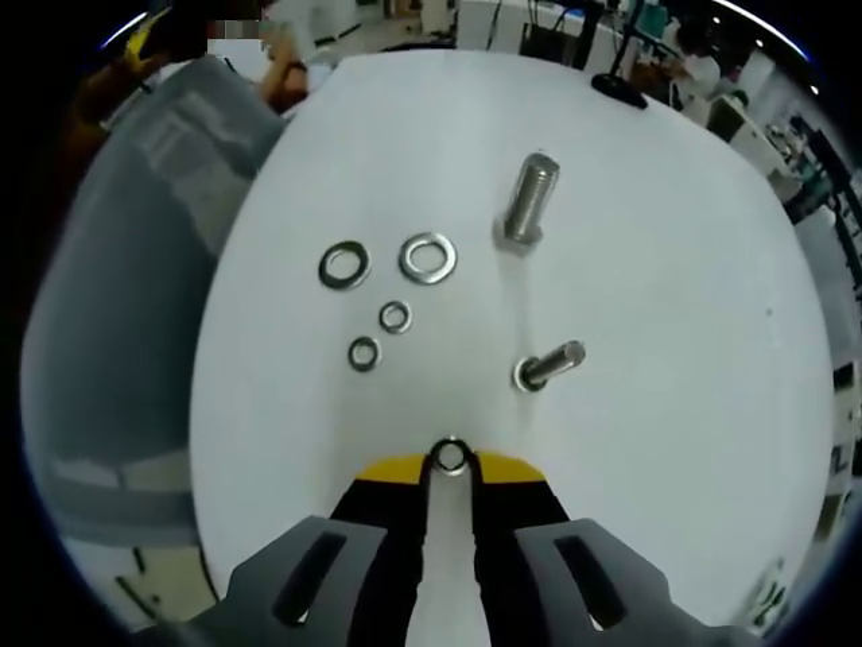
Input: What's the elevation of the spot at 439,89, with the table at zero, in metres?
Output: 0.000 m
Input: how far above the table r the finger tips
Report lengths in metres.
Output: 0.015 m
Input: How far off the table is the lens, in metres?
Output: 0.153 m
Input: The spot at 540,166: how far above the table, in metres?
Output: 0.066 m
